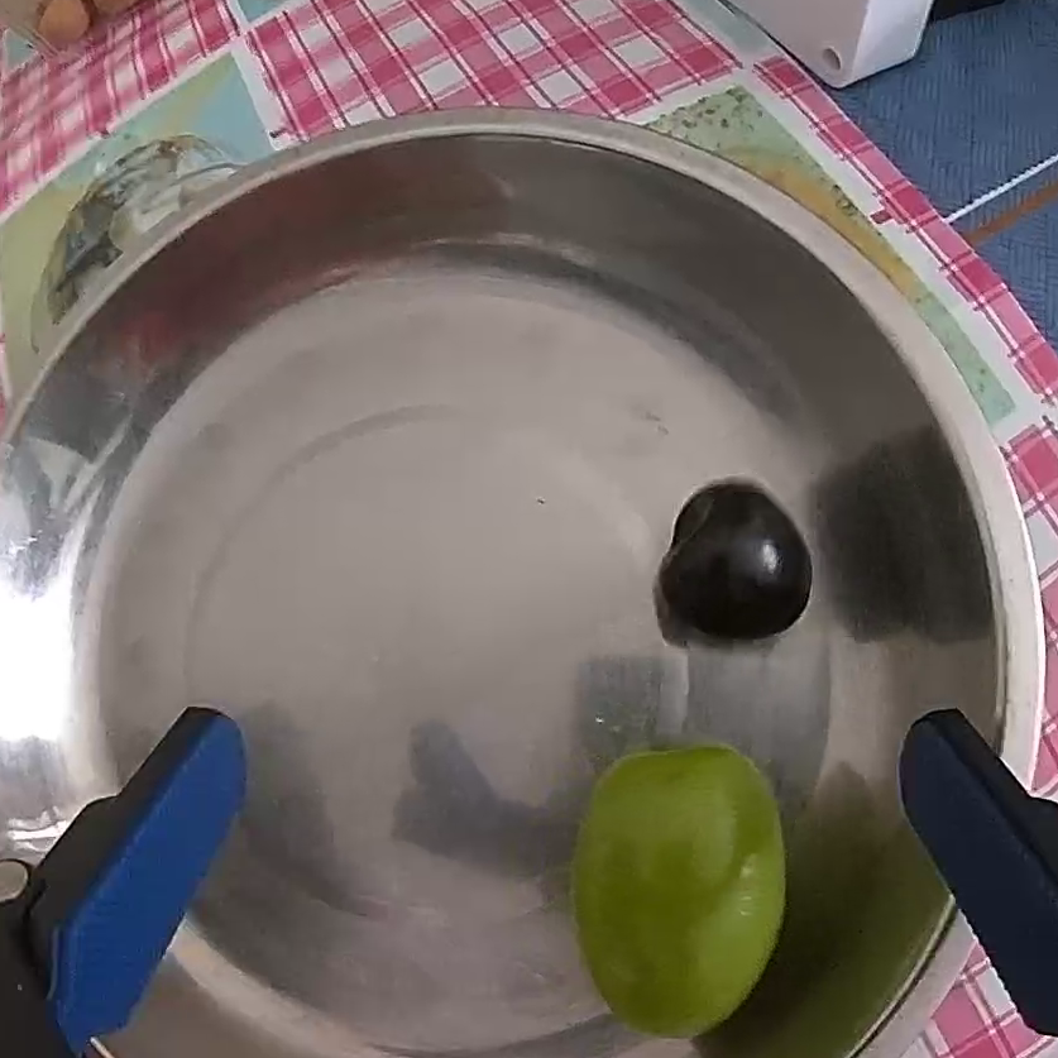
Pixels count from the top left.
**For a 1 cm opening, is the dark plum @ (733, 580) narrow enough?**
nope

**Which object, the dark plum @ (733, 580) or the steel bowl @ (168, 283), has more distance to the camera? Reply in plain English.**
Out of the dark plum @ (733, 580) and the steel bowl @ (168, 283), the one further from the camera is the steel bowl.

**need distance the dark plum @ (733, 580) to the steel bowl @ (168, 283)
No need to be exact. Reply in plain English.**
Measured point to point, the dark plum @ (733, 580) and the steel bowl @ (168, 283) are 15 cm apart.

